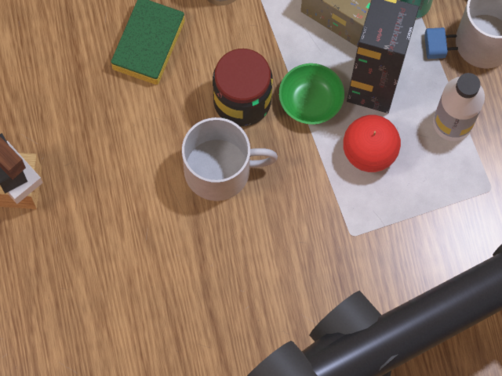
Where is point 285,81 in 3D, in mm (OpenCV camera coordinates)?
(48, -147, 2024)

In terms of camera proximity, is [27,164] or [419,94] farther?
[419,94]

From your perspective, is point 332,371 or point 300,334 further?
point 300,334

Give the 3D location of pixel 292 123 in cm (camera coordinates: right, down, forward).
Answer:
(5.7, -8.9, 202.9)

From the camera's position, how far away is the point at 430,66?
2055 mm

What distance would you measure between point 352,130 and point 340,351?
15.15 inches

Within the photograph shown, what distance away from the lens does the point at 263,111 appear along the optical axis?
6.564 feet

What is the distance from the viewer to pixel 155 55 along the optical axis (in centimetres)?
202.7

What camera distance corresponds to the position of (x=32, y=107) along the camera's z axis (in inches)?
79.98

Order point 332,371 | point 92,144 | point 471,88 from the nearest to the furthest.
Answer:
point 332,371, point 471,88, point 92,144

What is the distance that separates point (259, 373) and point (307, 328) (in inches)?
11.92

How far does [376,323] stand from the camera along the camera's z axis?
1715 mm

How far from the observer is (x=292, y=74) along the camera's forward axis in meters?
2.03

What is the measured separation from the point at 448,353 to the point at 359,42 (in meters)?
0.43

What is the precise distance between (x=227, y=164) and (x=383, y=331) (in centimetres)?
40.6

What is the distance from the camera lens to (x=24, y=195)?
6.307ft

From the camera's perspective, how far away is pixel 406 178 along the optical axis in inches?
78.94
